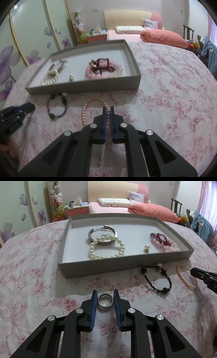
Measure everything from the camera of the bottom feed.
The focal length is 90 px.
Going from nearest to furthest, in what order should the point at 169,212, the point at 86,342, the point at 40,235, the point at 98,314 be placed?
the point at 86,342 < the point at 98,314 < the point at 40,235 < the point at 169,212

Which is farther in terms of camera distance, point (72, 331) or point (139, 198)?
point (139, 198)

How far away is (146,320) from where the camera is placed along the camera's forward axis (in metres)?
0.07

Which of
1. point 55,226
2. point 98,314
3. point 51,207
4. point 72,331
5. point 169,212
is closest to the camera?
point 72,331

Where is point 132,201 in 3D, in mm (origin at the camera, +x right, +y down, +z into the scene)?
(533, -1498, 1641)

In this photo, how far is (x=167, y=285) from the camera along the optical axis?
14.7 cm

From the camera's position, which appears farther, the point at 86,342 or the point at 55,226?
the point at 55,226

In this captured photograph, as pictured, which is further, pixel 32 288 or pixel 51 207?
pixel 51 207

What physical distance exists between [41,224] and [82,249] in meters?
1.68

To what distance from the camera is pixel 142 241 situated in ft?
0.75

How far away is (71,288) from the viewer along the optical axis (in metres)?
0.14

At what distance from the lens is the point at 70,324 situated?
0.186 feet

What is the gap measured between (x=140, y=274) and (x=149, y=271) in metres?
0.02

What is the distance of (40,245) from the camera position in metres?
0.20

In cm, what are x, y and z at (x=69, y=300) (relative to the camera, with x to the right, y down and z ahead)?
(-5.6, 4.5, 12.2)

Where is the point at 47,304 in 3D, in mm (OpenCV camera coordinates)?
(-90, 53, 113)

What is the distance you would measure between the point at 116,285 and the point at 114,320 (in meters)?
0.05

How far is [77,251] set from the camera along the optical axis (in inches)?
7.37

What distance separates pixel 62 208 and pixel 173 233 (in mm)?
2014

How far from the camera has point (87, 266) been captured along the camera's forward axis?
0.13 m

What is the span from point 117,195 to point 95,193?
496mm

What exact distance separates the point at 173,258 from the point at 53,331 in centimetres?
23.6

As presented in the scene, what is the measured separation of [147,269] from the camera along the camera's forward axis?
168 millimetres
